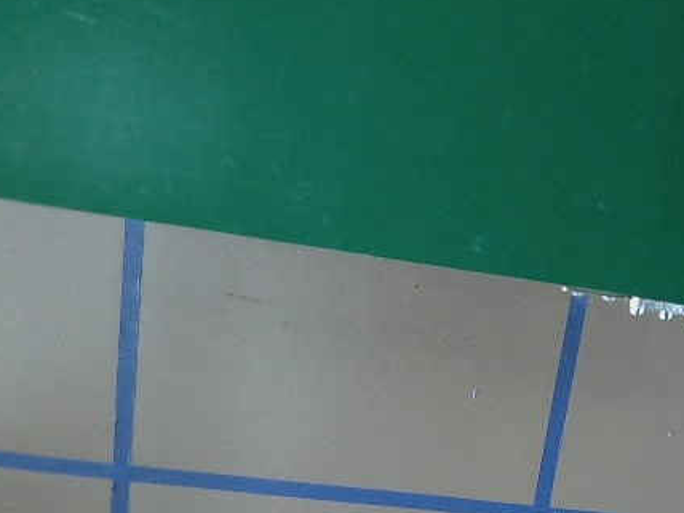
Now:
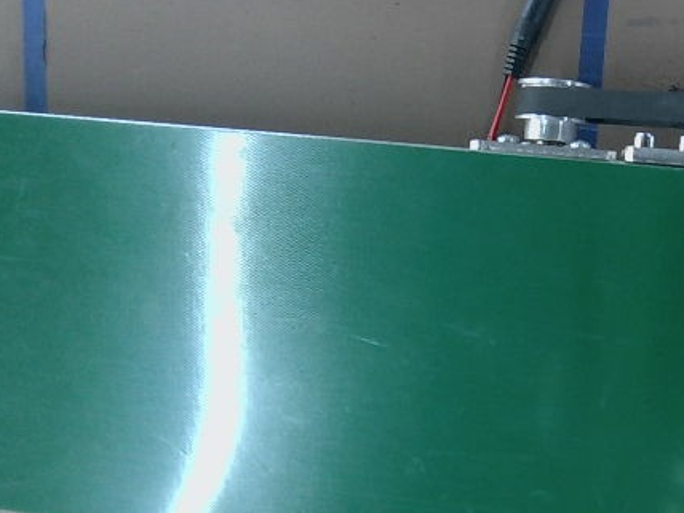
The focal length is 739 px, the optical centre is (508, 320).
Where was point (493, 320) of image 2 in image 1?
[588, 82]
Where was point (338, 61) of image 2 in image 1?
out of view
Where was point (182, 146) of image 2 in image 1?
out of view
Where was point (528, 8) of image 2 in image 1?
out of view
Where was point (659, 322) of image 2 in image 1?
out of view
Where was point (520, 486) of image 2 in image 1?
[597, 218]
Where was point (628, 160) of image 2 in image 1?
out of view
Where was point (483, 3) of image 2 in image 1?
out of view
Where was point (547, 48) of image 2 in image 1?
out of view
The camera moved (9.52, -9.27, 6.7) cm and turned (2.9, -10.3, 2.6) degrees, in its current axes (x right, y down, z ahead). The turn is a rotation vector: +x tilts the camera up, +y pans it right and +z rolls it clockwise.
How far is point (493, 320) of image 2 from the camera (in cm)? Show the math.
Same point in image 1: (588, 82)
Lens distortion: small
Corrected for the turn = (588, 82) rotated by (-2.9, 10.3, -2.6) degrees = (714, 109)
Shift in x = 714 - 493 = 221 px
Pixels from centre = 714 - 508 = 206 px
Depth = (focal length × move right - pixels from centre × move ahead) / shift = (739 × 9.52 - 206 × 6.7) / 221 = (7035.28 - 1380.2) / 221 = 5655.08 / 221 = 25.6 cm
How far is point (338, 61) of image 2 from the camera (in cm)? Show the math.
Same point in image 1: out of view, so can't triangulate
Depth ≈ 31.3 cm
